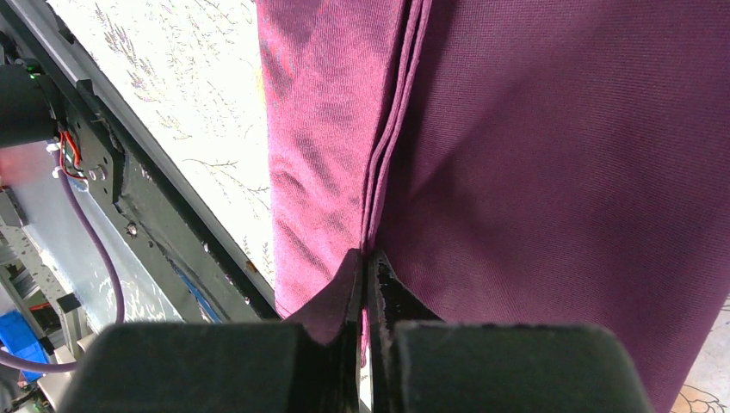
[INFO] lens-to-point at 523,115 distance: 0.107 metres
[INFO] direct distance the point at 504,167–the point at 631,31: 0.046 metres
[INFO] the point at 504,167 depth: 0.117 metres
